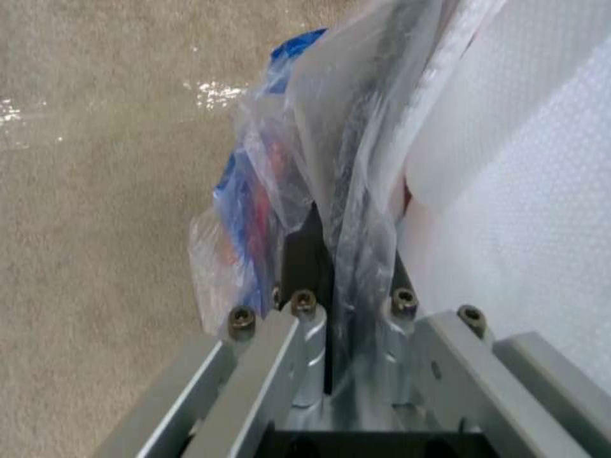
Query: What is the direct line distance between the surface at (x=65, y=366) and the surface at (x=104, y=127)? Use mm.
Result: 218
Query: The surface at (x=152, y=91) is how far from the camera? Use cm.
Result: 40.4
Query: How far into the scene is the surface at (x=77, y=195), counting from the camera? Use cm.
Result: 36.8
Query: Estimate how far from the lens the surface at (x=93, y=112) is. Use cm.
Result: 37.8
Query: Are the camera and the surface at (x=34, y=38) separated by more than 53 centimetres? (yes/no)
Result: no
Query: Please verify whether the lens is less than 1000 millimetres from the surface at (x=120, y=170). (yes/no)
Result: yes
